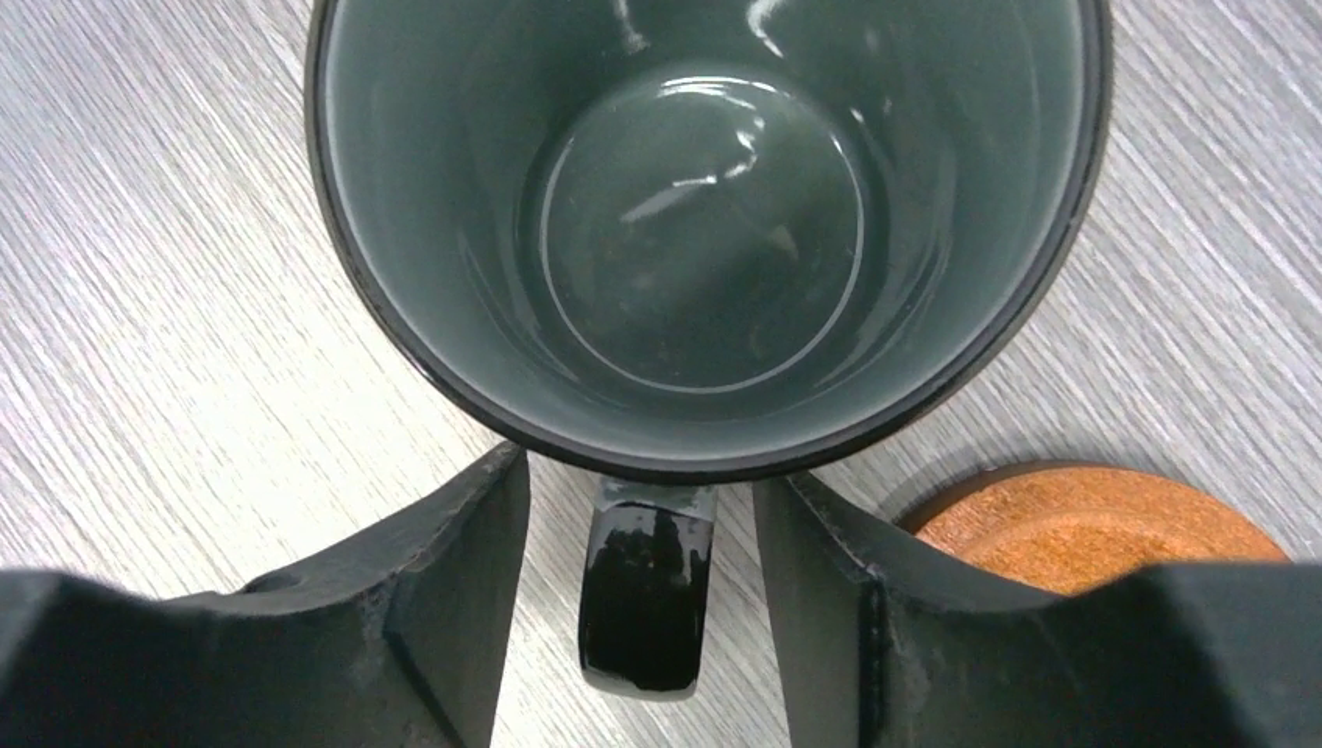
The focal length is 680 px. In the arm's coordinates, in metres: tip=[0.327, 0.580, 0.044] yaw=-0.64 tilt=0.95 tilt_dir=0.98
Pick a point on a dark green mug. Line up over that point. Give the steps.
Dark green mug: at (703, 214)
Going straight down, the gripper lands at: (639, 464)
Gap right in the picture: about 0.014 m
Gap up in the picture: about 0.057 m
Picture right, in the arm's axes = (cos(yaw), sin(yaw)) = (cos(-0.64), sin(-0.64)) = (0.802, -0.597)
Picture up, in the arm's axes = (-sin(yaw), cos(yaw)) = (0.597, 0.802)
Move = gap right * picture right + gap up * picture up = 0.014 * (0.802, -0.597) + 0.057 * (0.597, 0.802) = (0.045, 0.037) m
Goal = tip + move = (0.327, 0.580) + (0.045, 0.037) = (0.372, 0.617) m
Length of the move = sqrt(0.045^2 + 0.037^2) = 0.058 m
Lined up before the move (within 0.02 m)? 0.058 >= 0.02, so no
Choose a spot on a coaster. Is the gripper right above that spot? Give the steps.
Coaster: at (1057, 525)
Going straight down, the gripper lands at: (639, 464)
Gap right in the picture: about 0.094 m
Gap up in the picture: about -0.015 m
Picture right, in the arm's axes = (cos(yaw), sin(yaw)) = (cos(-0.64), sin(-0.64)) = (0.802, -0.597)
Picture up, in the arm's axes = (-sin(yaw), cos(yaw)) = (0.597, 0.802)
Move = gap right * picture right + gap up * picture up = 0.094 * (0.802, -0.597) + (-0.015) * (0.597, 0.802) = (0.066, -0.068) m
Goal = tip + move = (0.327, 0.580) + (0.066, -0.068) = (0.393, 0.512) m
Length of the move = sqrt(0.066^2 + (-0.068)^2) = 0.095 m
Lined up (within 0.02 m)? 0.095 >= 0.02, so no
